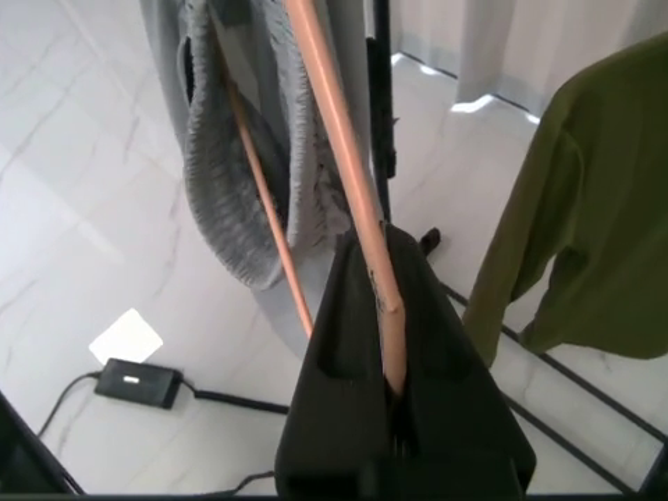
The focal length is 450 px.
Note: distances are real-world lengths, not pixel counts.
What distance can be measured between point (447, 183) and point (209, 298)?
798mm

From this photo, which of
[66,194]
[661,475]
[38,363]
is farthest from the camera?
[66,194]

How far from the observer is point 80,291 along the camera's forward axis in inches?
53.49

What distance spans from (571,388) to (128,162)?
1.582 meters

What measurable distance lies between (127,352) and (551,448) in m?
1.100

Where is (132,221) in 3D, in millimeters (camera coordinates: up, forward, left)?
(95, 1483, 668)

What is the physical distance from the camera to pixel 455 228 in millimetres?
1308

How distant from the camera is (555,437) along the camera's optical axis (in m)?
0.998

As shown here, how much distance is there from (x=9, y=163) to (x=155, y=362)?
109.6cm

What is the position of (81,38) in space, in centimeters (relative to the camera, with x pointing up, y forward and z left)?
(100.6, 210.1, 119.8)

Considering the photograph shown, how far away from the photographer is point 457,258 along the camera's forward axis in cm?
126.0

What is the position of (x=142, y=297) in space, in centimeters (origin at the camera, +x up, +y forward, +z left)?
(-13.8, 132.8, 56.9)

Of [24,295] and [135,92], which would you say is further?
[135,92]

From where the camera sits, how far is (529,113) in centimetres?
147.2

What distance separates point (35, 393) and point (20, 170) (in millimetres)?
908

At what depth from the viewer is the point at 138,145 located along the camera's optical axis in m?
1.702

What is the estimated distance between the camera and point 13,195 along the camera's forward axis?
1.601 m

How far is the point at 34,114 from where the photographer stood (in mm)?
1830

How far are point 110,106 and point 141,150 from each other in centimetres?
30.7

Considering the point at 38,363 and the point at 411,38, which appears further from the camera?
the point at 411,38

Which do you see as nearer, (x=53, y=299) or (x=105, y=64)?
(x=53, y=299)

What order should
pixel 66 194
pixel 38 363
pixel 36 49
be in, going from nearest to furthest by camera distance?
pixel 38 363 → pixel 66 194 → pixel 36 49

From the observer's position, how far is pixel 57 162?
166.7cm
